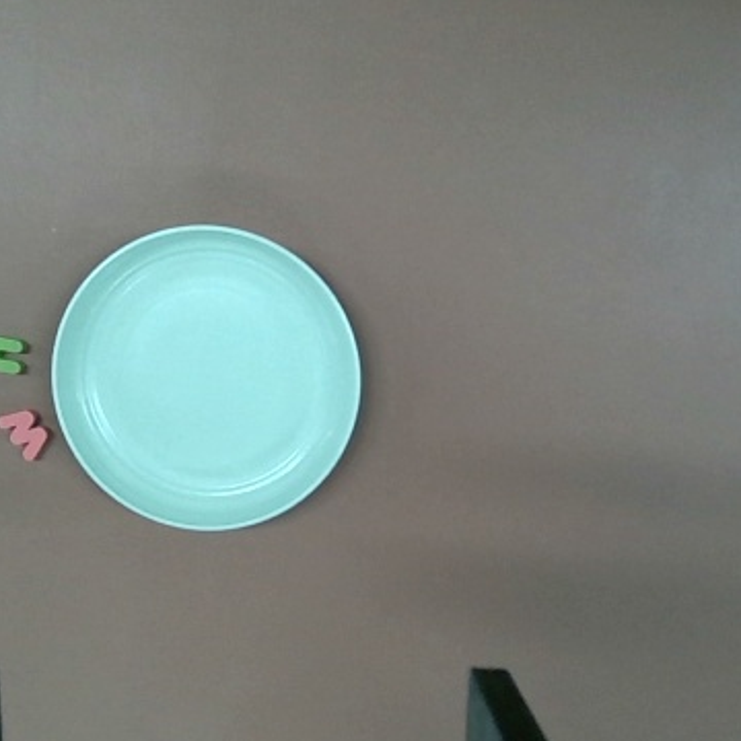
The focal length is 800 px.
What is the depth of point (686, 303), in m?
0.512
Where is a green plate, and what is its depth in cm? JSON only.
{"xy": [206, 377], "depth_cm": 53.0}
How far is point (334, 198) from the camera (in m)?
0.511
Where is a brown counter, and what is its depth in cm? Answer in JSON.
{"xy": [618, 147], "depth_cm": 49.7}
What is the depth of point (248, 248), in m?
0.500
